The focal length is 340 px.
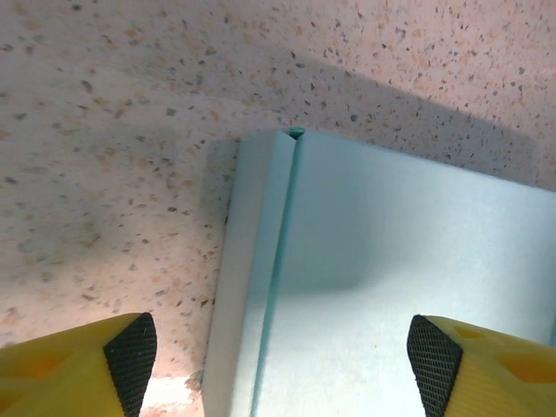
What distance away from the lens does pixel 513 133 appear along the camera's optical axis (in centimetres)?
18.4

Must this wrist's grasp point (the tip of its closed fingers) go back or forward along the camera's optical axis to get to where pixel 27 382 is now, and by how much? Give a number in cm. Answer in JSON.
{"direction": "back", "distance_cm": 3.5}

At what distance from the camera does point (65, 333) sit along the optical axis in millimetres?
76

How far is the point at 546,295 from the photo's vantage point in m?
0.145

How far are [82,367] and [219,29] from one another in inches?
4.25

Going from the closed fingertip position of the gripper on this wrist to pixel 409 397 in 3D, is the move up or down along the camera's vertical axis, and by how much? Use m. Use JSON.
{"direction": "down", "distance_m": 0.034}

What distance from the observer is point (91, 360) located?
0.217 ft

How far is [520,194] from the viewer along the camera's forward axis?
128 mm

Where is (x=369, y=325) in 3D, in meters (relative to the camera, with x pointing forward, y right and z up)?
(0.107, 0.029, -0.037)

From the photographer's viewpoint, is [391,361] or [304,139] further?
[391,361]

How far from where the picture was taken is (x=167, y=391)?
128 millimetres

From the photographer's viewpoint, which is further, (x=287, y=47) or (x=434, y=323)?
(x=287, y=47)

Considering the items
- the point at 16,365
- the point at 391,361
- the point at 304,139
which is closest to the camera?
the point at 16,365

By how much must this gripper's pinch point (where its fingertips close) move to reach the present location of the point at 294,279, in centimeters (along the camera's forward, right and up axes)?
(0.1, 0.3, 1.5)

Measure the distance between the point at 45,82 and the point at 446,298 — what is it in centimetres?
14.8

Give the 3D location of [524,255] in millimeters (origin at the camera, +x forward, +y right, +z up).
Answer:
(134, 99, -19)

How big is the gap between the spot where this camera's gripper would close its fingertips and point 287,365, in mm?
12

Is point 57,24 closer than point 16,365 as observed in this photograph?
No

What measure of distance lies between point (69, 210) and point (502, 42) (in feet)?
0.689

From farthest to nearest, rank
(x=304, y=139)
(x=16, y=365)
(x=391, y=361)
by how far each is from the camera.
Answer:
(x=391, y=361), (x=304, y=139), (x=16, y=365)

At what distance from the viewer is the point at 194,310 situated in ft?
0.420

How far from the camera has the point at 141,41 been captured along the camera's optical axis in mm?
108

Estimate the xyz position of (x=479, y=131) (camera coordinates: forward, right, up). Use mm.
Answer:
(174, 105, 40)

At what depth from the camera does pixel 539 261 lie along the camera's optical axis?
0.139m

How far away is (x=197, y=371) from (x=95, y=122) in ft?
0.324

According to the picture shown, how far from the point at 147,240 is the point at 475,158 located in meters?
0.164

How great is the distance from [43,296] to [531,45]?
0.251m
